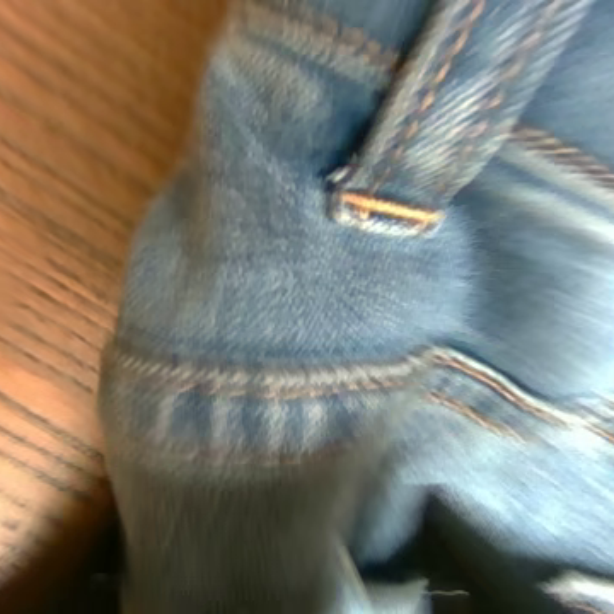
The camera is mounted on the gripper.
- Does reaching the denim mean moving the hand left or right?
- right
- What vertical offset, in the gripper frame, lies between the denim and the gripper's approach axis?
- up: 8mm
- What forward advance puts the fingertips level with the denim?
- 67mm
